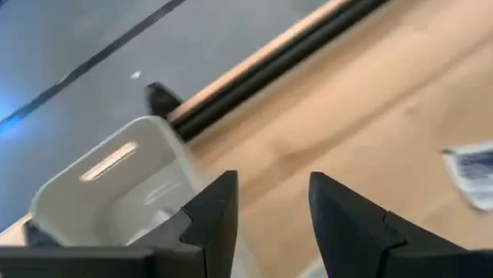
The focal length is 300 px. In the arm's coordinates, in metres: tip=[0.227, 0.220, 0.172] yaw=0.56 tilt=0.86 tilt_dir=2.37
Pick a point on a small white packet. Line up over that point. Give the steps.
Small white packet: pixel (492, 175)
Where the gripper would land: (315, 248)
Offset right in the image ≈ 0.140 m
Offset up in the image ≈ 0.047 m
Image right, in the arm's axes = (cos(yaw), sin(yaw)) = (cos(0.56), sin(0.56)) = (0.847, 0.531)
Image up, in the arm's axes = (-sin(yaw), cos(yaw)) = (-0.531, 0.847)
Move = offset right × image right + offset up × image up = 0.140 × (0.847, 0.531) + 0.047 × (-0.531, 0.847) = (0.094, 0.114) m
Target = tip + move = (0.227, 0.220) + (0.094, 0.114) = (0.321, 0.334) m
Length of the move = √(0.094² + 0.114²) = 0.148 m
Lined up before moving (within 0.02 m)? 0.148 ≥ 0.02, so no
